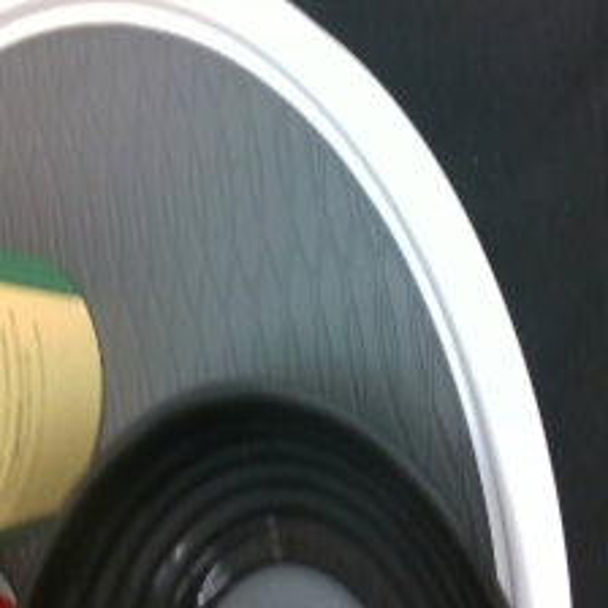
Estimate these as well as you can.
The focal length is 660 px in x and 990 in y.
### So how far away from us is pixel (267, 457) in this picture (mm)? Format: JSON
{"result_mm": 177}

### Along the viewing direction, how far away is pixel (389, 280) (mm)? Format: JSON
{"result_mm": 193}

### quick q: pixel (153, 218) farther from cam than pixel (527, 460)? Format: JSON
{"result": true}

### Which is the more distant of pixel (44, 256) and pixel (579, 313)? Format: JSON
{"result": "pixel (579, 313)"}

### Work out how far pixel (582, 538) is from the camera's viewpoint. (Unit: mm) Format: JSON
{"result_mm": 342}

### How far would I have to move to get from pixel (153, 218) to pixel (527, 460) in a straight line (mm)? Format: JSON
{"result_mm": 124}

